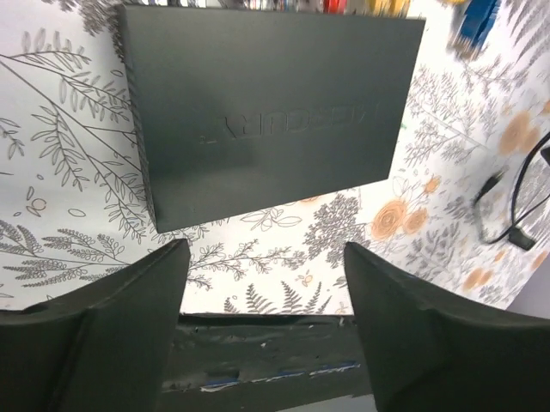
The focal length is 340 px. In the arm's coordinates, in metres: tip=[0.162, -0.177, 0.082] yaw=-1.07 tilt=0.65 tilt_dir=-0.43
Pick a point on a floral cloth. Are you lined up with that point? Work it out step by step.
Floral cloth: pixel (75, 222)
Going straight down, the gripper lands at: (226, 211)
Gap right in the picture ≈ -0.070 m
Gap up in the picture ≈ -0.001 m
Picture right, in the arm's axes = (cos(yaw), sin(yaw)) = (cos(-1.07), sin(-1.07)) = (0.480, -0.877)
Picture up, in the arm's axes = (-sin(yaw), cos(yaw)) = (0.877, 0.480)
Move = gap right × picture right + gap up × picture up = -0.070 × (0.480, -0.877) + (-0.001) × (0.877, 0.480) = (-0.034, 0.061) m
Target = tip + move = (0.162, -0.177) + (-0.034, 0.061) = (0.128, -0.116) m
Distance to move = √((-0.034)² + 0.061²) = 0.070 m
Lined up (within 0.02 m)? 0.070 ≥ 0.02, so no
